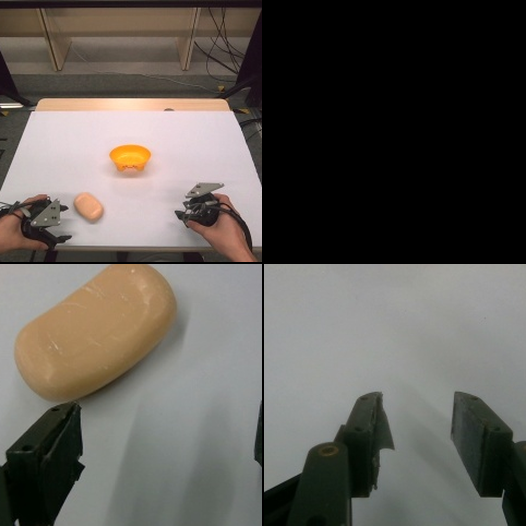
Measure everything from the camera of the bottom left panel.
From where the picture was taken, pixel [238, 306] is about 14.9 centimeters away.
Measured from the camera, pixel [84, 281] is 18.2 centimeters away.
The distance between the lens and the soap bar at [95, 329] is 14.0 centimeters.
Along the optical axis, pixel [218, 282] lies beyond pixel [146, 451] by 2.1 centimeters.
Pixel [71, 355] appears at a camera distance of 13.8 centimeters.
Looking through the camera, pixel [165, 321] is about 13.7 centimeters away.
